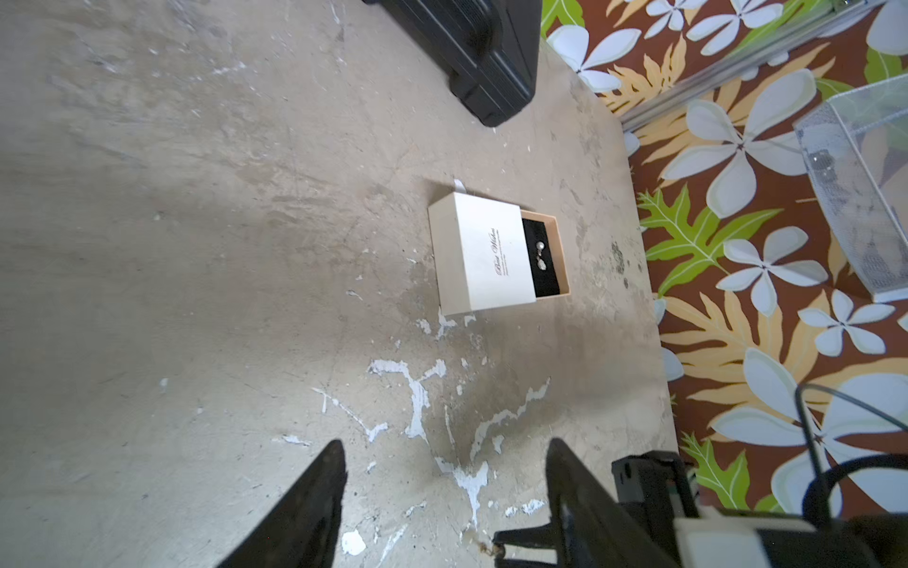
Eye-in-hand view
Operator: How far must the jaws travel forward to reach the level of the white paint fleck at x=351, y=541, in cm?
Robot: ~4.3 cm.
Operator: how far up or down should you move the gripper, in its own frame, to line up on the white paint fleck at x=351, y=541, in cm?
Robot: Down: 13.2 cm.
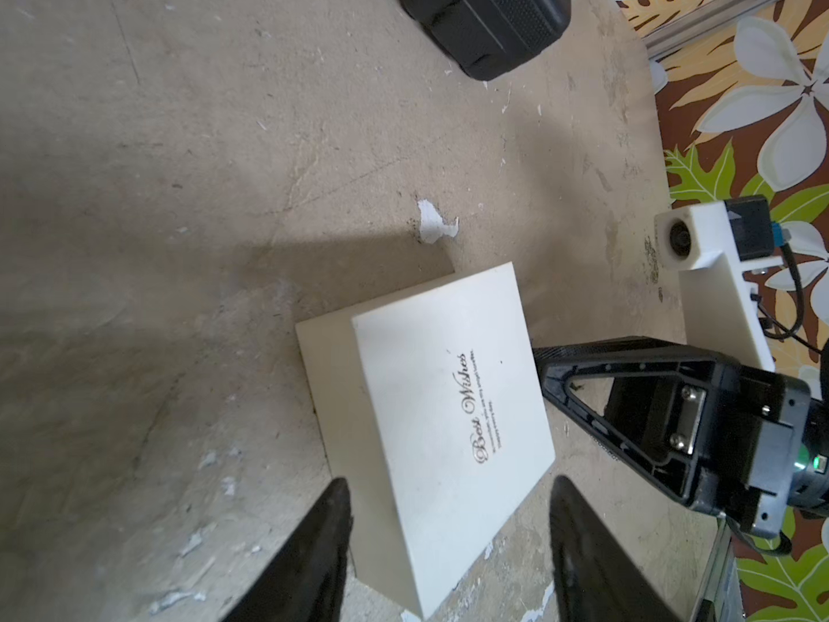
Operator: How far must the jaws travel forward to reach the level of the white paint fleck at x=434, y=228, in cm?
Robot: ~12.5 cm.
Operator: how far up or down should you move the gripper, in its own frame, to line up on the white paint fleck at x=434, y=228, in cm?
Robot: Up: 2.2 cm.
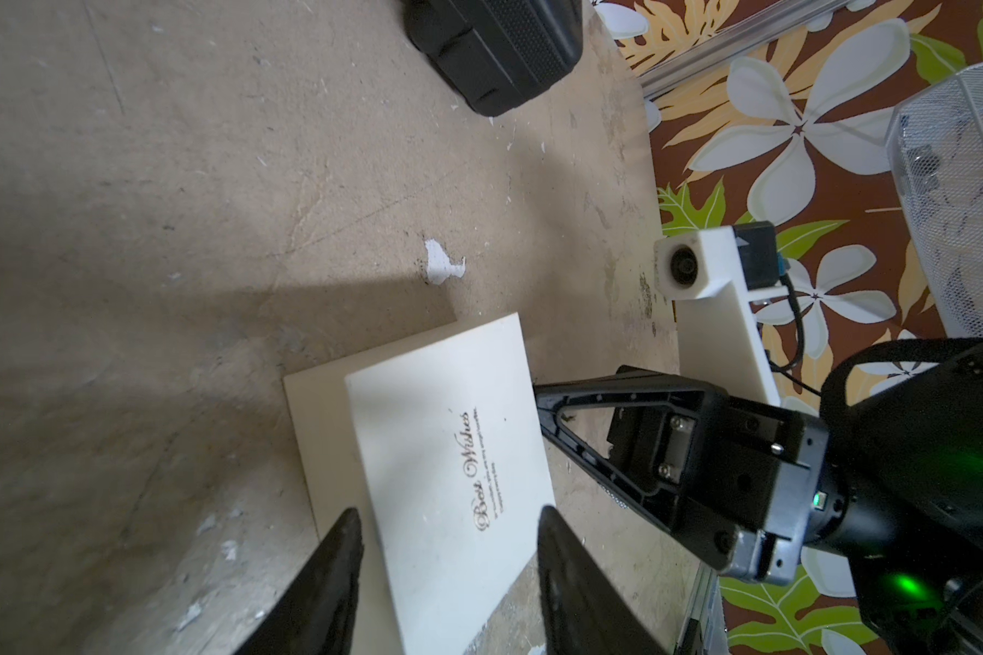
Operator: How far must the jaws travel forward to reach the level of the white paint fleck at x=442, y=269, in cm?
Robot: ~11.1 cm.
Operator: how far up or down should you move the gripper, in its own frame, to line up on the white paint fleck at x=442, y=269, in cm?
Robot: Up: 2.8 cm.
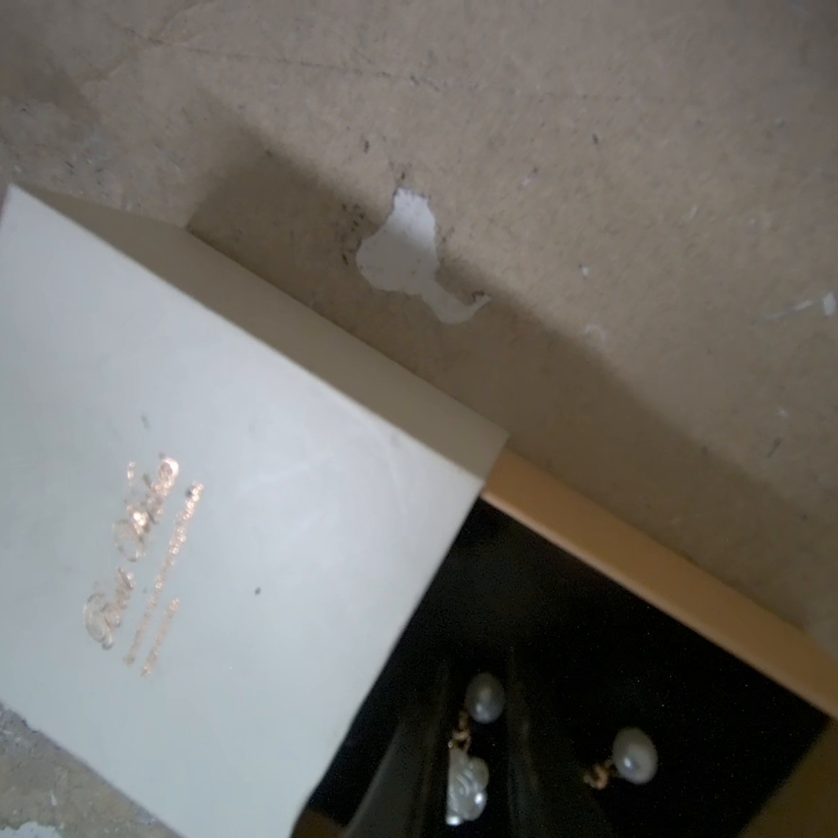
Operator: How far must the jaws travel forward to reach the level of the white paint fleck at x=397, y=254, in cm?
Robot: ~4.6 cm.
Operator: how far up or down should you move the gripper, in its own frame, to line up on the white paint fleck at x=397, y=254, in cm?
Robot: Up: 7.1 cm.
